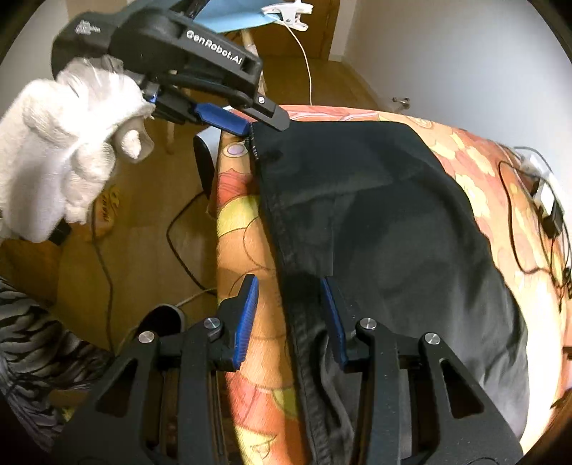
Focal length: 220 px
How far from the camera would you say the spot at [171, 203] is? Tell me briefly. Looks like 57.9 centimeters.
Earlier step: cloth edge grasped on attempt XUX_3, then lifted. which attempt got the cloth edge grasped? attempt XUX_3
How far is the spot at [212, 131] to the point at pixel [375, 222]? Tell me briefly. Around 32.0 centimeters, point to point.
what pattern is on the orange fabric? flowers and leaves
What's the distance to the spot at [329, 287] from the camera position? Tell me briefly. That's 10.1 centimeters.
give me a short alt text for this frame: Gloved hand using a clamp on dark fabric
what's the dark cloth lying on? It's spread over a surface with a colourful floral cover.
